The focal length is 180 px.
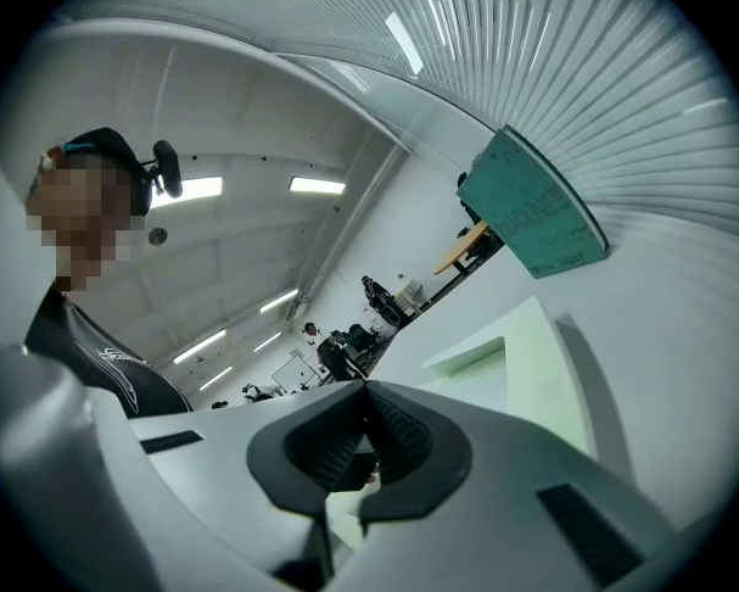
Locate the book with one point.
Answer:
(537, 217)

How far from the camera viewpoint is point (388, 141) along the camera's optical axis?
10.134 ft

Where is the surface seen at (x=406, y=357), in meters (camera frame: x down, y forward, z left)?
(0.240, 0.692, -0.142)

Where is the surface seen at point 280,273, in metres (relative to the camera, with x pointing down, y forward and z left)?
(-0.674, 5.206, 2.664)

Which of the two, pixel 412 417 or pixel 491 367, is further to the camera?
pixel 491 367

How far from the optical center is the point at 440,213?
12.099 ft

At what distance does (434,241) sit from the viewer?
3.986 meters

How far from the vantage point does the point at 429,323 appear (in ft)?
2.564

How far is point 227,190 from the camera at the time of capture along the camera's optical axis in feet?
7.359

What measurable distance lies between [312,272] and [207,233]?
3.191 m

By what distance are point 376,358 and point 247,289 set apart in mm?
3946

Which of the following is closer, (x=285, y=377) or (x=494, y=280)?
(x=494, y=280)

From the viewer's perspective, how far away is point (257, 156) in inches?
86.62

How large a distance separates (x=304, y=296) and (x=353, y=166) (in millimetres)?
4287

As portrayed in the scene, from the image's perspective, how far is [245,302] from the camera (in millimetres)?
4765

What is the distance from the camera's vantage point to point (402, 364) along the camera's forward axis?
2.139 ft

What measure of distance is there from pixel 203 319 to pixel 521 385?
566.5 cm

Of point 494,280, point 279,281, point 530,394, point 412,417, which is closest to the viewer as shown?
point 412,417
